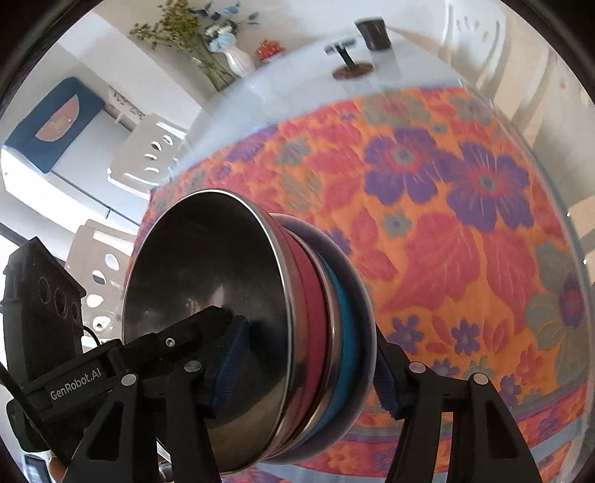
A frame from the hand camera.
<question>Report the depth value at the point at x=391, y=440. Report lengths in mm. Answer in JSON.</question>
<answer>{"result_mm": 124}</answer>
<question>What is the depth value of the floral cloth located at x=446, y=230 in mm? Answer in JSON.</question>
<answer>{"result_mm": 166}</answer>
